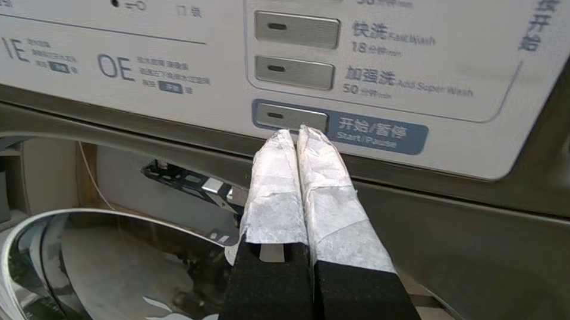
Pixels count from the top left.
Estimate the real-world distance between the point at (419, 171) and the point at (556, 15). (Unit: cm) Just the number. 7.2
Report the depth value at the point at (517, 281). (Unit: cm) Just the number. 19.1
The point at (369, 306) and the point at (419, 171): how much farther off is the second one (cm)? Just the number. 8.9
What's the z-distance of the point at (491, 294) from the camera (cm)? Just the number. 20.1
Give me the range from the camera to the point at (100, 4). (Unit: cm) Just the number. 15.3
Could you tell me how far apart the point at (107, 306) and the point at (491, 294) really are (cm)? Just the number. 47.5
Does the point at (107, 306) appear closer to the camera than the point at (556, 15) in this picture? no
